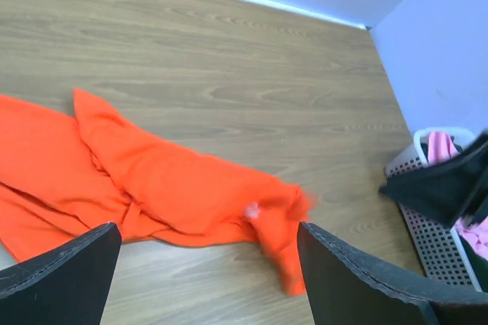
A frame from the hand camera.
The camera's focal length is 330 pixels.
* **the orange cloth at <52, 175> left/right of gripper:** left
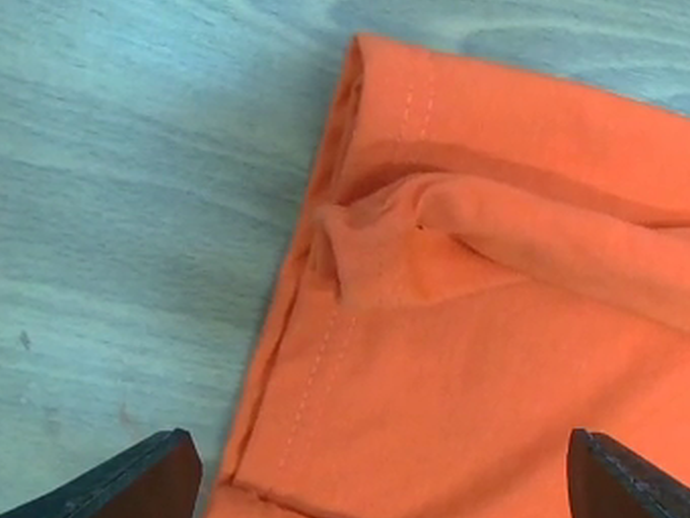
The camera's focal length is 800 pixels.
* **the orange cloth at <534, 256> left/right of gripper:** right
